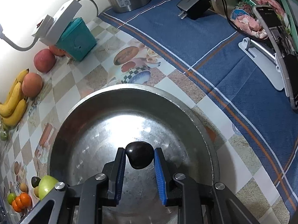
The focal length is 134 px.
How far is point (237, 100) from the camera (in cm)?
14.4
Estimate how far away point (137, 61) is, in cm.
21.7
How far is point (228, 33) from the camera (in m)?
0.180
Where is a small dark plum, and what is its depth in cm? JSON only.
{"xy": [139, 157], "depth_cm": 11.9}
